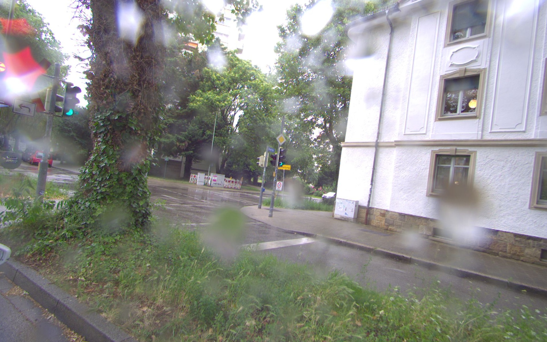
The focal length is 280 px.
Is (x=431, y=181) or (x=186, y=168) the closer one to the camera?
(x=431, y=181)

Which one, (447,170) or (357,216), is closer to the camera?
(447,170)

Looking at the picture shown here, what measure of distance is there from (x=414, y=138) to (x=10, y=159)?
50.1 feet

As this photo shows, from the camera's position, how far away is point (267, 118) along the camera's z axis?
36.5 metres

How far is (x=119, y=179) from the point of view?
4185 mm

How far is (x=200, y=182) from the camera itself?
32016 millimetres

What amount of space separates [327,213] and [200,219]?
31.9 feet

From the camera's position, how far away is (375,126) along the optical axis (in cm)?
1372

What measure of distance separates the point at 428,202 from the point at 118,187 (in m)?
11.3

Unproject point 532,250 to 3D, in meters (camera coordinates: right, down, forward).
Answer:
(8.21, 2.21, 8.97)

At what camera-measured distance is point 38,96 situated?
21.7 feet

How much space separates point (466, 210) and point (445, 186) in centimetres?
138

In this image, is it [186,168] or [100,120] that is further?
[186,168]

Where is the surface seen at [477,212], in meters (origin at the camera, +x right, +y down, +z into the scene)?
(7.35, 1.18, 10.20)

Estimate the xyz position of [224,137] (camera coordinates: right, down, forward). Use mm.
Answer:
(-6251, -4969, 35235)

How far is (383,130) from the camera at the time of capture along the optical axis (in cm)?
1345

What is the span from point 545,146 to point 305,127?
14.4 m

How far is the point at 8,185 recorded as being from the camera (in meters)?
9.20

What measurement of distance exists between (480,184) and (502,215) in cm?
118

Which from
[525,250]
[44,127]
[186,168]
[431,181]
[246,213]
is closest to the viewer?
[44,127]

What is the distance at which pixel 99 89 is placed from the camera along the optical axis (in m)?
31.5

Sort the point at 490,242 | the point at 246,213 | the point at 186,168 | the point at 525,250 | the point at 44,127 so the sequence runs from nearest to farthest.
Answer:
1. the point at 44,127
2. the point at 525,250
3. the point at 490,242
4. the point at 246,213
5. the point at 186,168

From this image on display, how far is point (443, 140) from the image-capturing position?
36.4 ft
